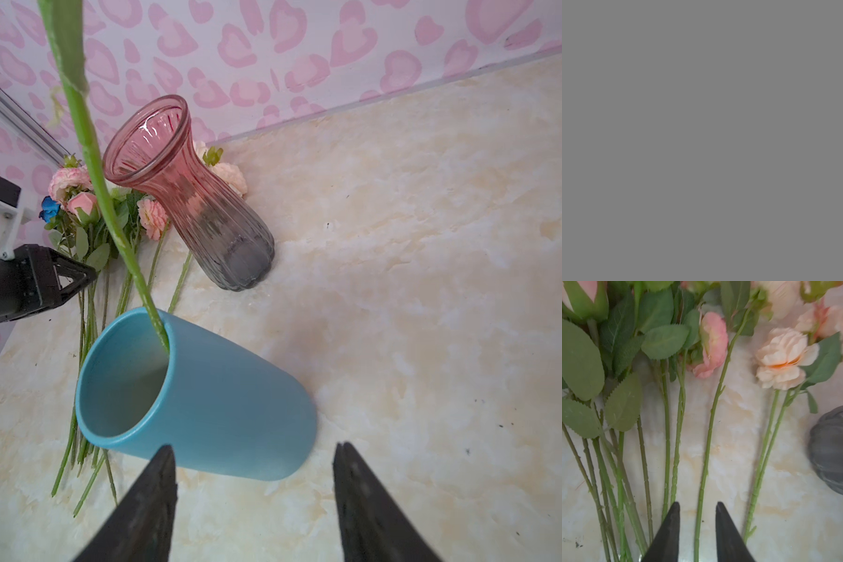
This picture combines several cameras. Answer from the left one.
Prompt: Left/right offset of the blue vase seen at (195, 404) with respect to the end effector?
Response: left 29 mm

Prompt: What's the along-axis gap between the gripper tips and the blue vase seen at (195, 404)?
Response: approx. 60 mm

